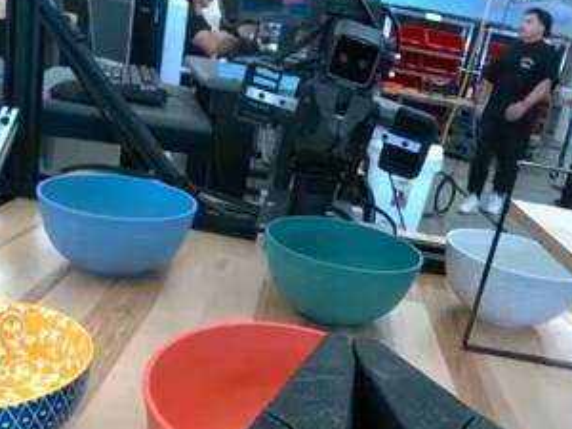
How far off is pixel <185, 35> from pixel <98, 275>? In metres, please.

Roughly 1.493 metres.

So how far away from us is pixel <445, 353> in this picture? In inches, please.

Its depth is about 22.0 inches.

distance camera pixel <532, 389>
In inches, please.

About 20.6 inches from the camera.

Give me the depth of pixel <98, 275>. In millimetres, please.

That's 592 millimetres.

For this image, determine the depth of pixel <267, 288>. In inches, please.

Approximately 25.0 inches.

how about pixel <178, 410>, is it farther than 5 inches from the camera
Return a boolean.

true

